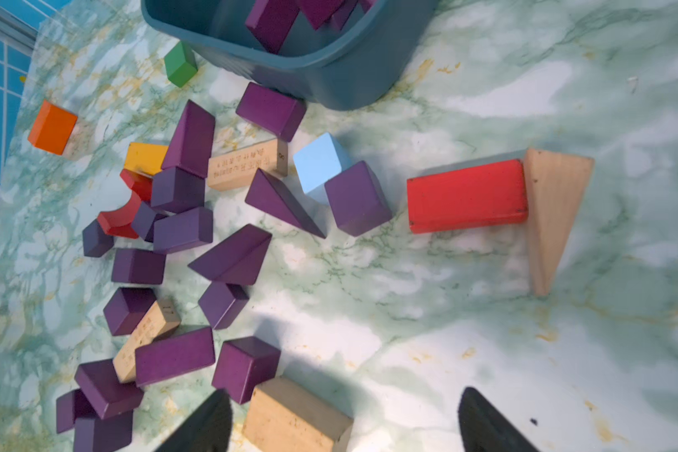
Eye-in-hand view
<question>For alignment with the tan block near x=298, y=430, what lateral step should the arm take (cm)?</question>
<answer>Just about 2.3 cm left.</answer>
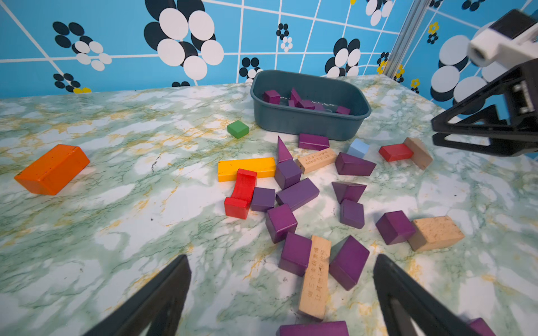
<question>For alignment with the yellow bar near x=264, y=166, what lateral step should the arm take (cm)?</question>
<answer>Just about 2.2 cm left.</answer>
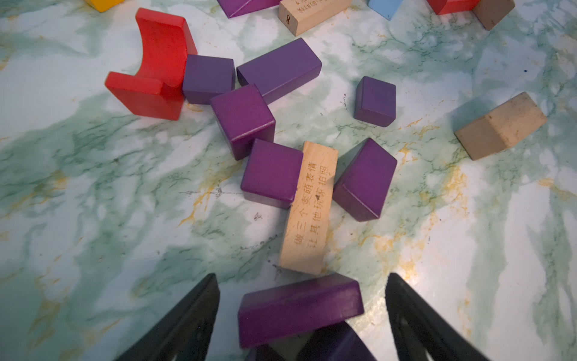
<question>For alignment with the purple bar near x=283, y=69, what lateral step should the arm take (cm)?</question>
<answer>Just about 1.1 cm left.</answer>
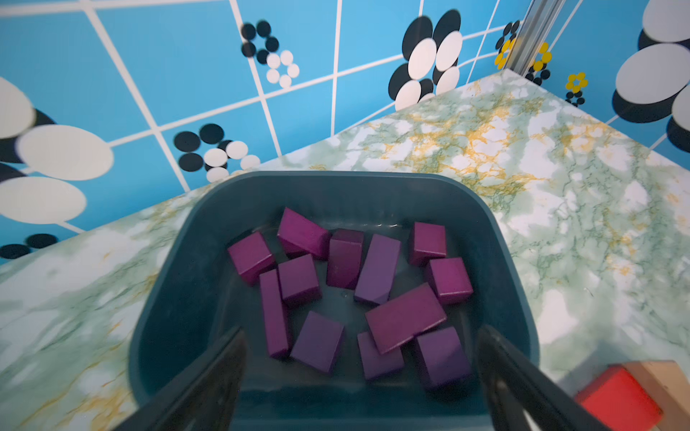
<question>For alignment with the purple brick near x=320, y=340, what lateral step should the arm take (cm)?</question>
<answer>Just about 2.6 cm left.</answer>
